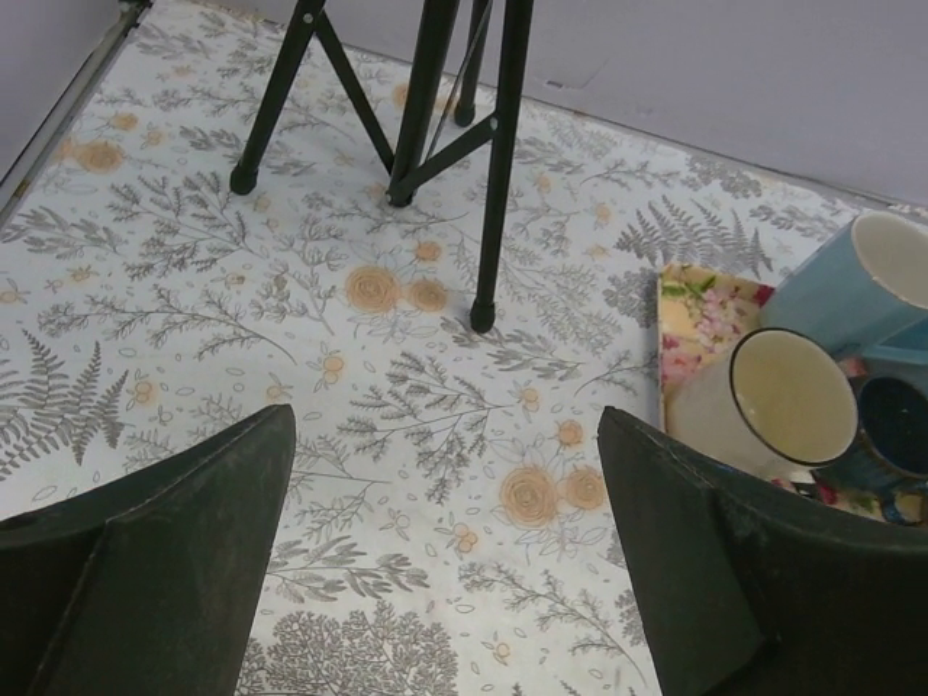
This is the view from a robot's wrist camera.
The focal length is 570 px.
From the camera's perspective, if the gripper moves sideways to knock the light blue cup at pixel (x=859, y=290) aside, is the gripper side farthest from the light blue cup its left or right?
Left.
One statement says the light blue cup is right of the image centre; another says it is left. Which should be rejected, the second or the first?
The second.
